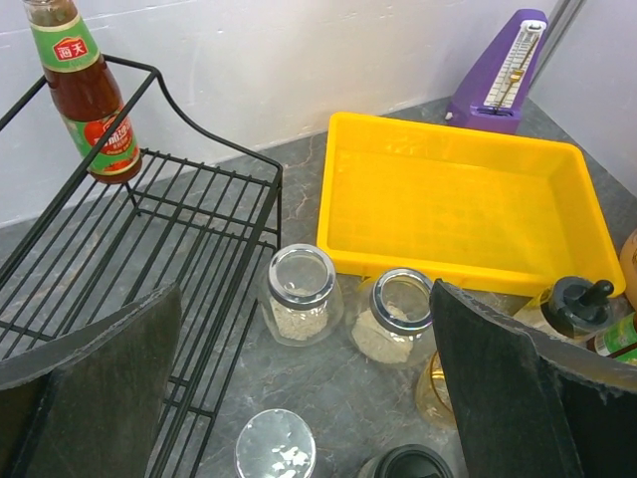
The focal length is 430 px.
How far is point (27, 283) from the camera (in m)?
0.51
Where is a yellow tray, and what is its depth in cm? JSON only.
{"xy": [465, 204], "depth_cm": 62.8}
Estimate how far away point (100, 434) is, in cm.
9.0
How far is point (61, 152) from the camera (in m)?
0.51
